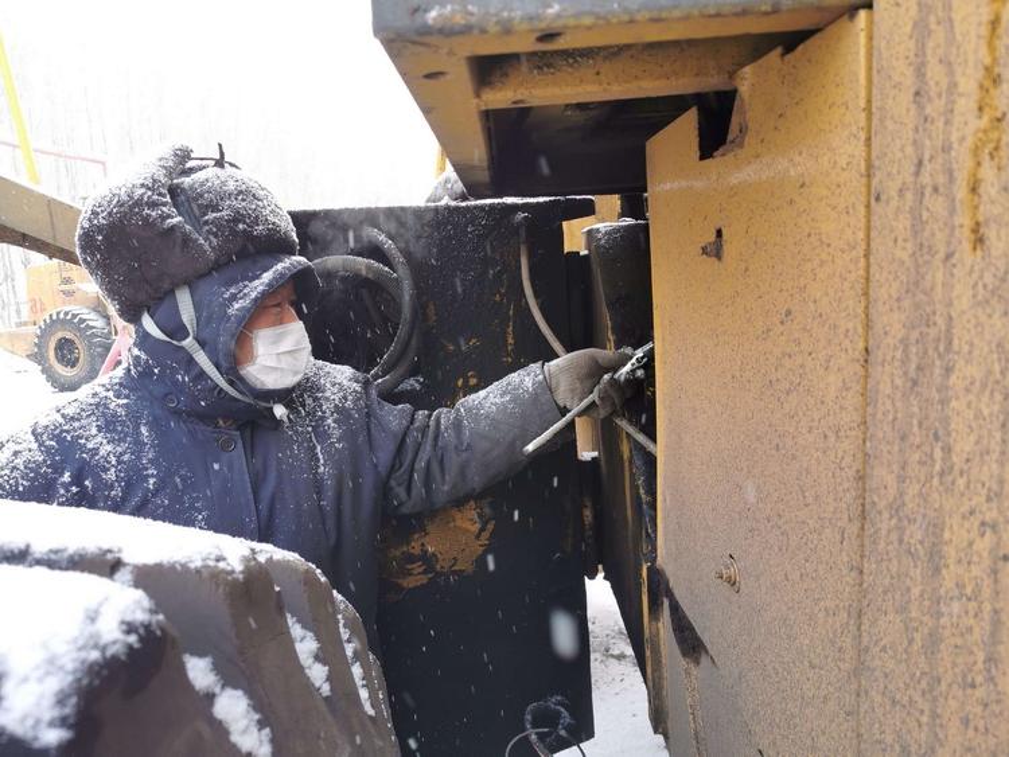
1. wondering how long the fur hat with ear flaps at (x=176, y=229) is
Measure in meters.
0.31
2. Would a ruler show the gray glove at (x=585, y=379) as wider than 0.22 m? Yes or no?
no
3. Guess how far the gray glove at (x=585, y=379) is from the lens. Measure in meters.
1.82
4. Estimate the distance that separates the fur hat with ear flaps at (x=176, y=229) and the coiled hose at (x=394, y=288). Measure in meters.
0.40
